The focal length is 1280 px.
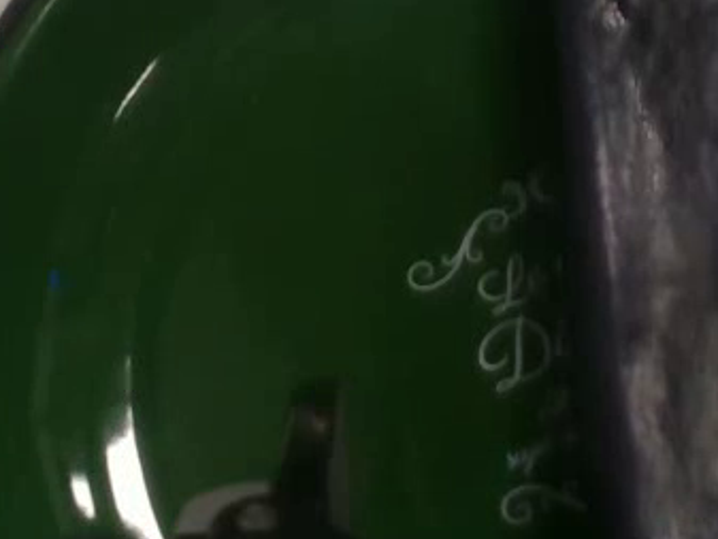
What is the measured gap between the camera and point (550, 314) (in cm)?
23.5

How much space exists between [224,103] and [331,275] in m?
0.039

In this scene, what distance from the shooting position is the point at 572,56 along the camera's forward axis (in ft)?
0.705

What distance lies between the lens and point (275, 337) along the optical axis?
0.238 metres

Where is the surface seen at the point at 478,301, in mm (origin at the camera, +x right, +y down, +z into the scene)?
(22, 6, 237)

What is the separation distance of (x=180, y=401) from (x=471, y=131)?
0.242 ft

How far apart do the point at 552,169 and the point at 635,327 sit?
0.046 meters

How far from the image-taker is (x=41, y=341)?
23.4 centimetres

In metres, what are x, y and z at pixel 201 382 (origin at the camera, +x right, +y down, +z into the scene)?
(-0.029, 0.021, 0.238)

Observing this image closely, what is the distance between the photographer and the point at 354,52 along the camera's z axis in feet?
0.805

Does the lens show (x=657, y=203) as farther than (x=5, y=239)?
No

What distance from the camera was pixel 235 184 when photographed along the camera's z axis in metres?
0.243

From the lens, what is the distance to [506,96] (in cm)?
24.3

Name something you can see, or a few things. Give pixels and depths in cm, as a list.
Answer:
- eggplant (678, 226): 20.4 cm

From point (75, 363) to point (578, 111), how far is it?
100 millimetres

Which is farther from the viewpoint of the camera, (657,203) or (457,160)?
(457,160)

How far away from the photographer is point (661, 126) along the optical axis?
0.207 m

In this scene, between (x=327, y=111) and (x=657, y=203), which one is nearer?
(x=657, y=203)
